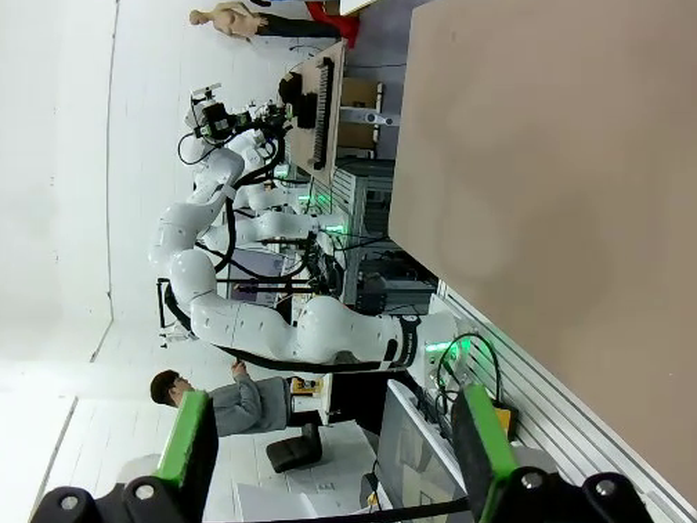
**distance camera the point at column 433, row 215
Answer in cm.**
105 centimetres

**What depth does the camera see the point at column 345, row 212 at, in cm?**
225 centimetres

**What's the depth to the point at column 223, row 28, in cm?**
474 centimetres

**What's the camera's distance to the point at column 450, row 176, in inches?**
39 inches

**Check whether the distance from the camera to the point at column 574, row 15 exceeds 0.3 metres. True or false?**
True

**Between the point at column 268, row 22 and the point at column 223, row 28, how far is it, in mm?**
488 millimetres

